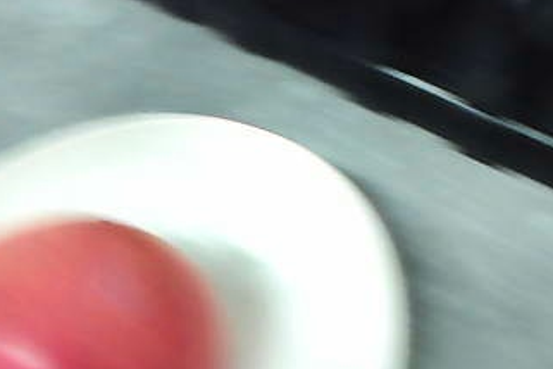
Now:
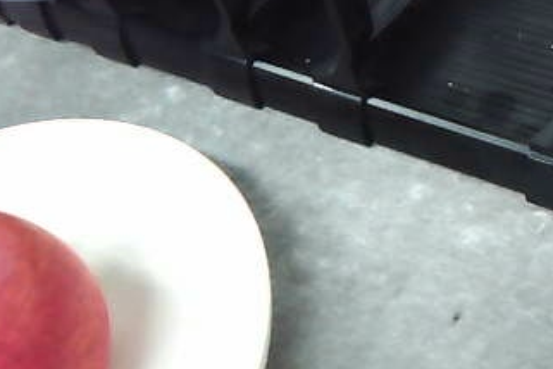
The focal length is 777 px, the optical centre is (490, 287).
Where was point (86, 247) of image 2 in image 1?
[202, 248]
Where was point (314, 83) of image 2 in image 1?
[456, 101]
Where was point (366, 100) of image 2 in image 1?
[511, 125]
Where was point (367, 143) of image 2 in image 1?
[509, 171]
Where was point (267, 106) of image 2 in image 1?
[405, 118]
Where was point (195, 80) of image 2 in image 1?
[330, 83]
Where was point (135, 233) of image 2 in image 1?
[255, 240]
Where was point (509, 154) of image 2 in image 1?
out of view
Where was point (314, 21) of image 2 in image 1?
[456, 29]
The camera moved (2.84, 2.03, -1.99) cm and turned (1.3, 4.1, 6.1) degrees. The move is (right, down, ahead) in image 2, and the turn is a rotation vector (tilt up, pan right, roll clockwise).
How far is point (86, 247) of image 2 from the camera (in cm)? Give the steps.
In image 1: (202, 248)
Lens distortion: small
Corrected for the turn = (202, 248) rotated by (-1.3, -4.1, -6.1) degrees = (135, 299)
Parallax in y = 299 − 247 = 52 px
Pixels from centre = 299 − 287 = 12 px
Depth = (focal length × move down − pixels from centre × move ahead) / parallax = (777 × 2.03 − 12 × (-1.99)) / 52 = (1577.31 − (-23.88)) / 52 = 1601.19 / 52 = 30.8 cm
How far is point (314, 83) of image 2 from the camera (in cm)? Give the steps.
In image 1: (456, 101)
Lens distortion: small
Corrected for the turn = (456, 101) rotated by (-1.3, -4.1, -6.1) degrees = (382, 126)
Parallax in x = 382 − 314 = 68 px
Pixels from centre = 382 − 490 = -108 px
Depth = (focal length × move right − pixels from centre × move ahead) / parallax = (777 × 2.84 − (-108) × (-1.99)) / 68 = (2206.68 − 214.92) / 68 = 1991.76 / 68 = 29.3 cm
